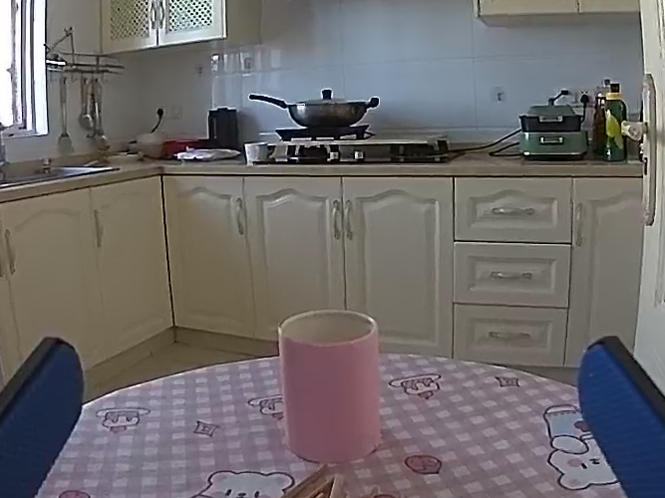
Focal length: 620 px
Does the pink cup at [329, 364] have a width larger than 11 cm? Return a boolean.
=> False
